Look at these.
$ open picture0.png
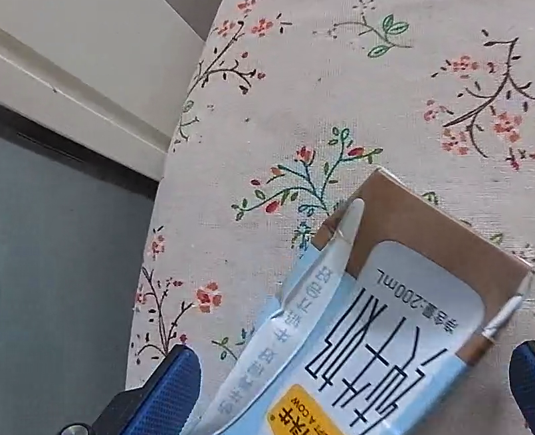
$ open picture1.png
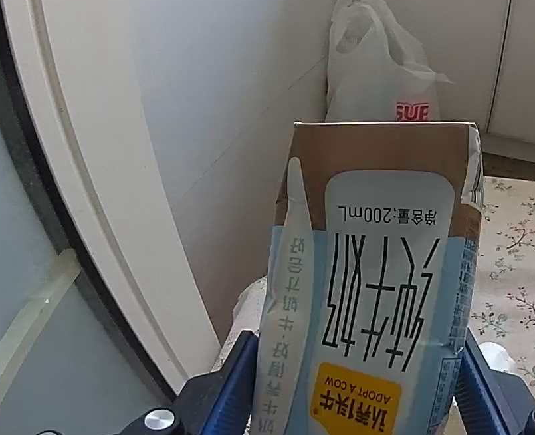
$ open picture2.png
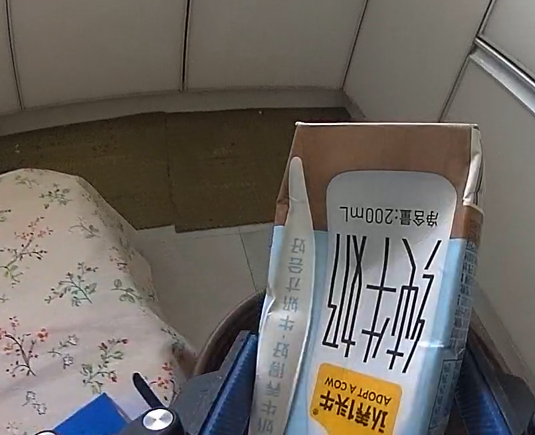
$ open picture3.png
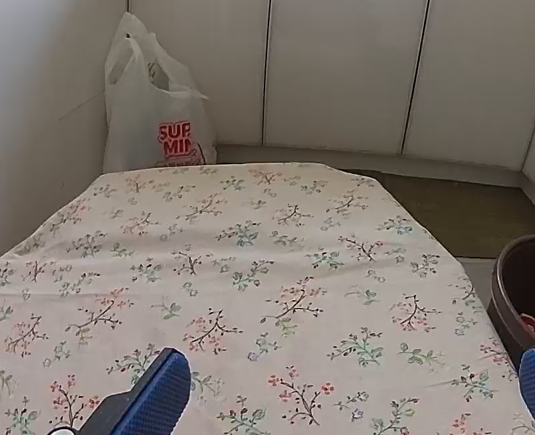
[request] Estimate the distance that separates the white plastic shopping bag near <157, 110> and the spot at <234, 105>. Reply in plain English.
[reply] The straight-line distance between the white plastic shopping bag near <157, 110> and the spot at <234, 105> is 25.8 centimetres.
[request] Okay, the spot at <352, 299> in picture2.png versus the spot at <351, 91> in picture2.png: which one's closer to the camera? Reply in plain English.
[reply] Comparing the spot at <352, 299> in picture2.png and the spot at <351, 91> in picture2.png, the smaller distance from the camera belongs to the spot at <352, 299> in picture2.png.
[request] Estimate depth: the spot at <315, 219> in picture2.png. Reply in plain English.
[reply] As far as I can tell, the spot at <315, 219> in picture2.png is 10.0 centimetres from the camera.
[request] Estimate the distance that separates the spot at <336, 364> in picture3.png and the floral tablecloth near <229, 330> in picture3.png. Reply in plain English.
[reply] The distance of the spot at <336, 364> in picture3.png from the floral tablecloth near <229, 330> in picture3.png is about 10.5 centimetres.
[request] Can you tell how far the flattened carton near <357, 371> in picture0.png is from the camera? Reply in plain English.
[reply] The depth of the flattened carton near <357, 371> in picture0.png is 10.3 centimetres.
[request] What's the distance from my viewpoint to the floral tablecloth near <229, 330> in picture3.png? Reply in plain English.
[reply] The depth of the floral tablecloth near <229, 330> in picture3.png is 37.8 centimetres.
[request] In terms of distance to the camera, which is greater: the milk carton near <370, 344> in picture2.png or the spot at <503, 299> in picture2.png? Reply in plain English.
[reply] Looking at the milk carton near <370, 344> in picture2.png and the spot at <503, 299> in picture2.png, the one further back is the spot at <503, 299> in picture2.png.
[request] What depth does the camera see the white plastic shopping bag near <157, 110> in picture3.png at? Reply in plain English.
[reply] The white plastic shopping bag near <157, 110> in picture3.png appears at a camera distance of 94.0 centimetres.
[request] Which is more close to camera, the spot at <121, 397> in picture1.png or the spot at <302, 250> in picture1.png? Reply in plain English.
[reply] Weighing the spot at <121, 397> in picture1.png against the spot at <302, 250> in picture1.png for camera distance, the nearer is the spot at <302, 250> in picture1.png.
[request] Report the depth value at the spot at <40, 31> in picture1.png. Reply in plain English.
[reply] The camera depth at the spot at <40, 31> in picture1.png is 15.3 centimetres.
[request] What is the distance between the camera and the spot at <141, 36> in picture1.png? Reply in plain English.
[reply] The spot at <141, 36> in picture1.png has a depth from the camera of 37.3 centimetres.
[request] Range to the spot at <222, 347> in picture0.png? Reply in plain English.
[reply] The camera sees the spot at <222, 347> in picture0.png at a depth of 15.0 centimetres.
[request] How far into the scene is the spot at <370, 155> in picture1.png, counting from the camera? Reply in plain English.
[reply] Relative to the camera, the spot at <370, 155> in picture1.png sits at a depth of 9.2 centimetres.
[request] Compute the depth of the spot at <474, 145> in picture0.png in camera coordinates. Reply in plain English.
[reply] From where the picture was taken, the spot at <474, 145> in picture0.png is about 12.6 centimetres away.
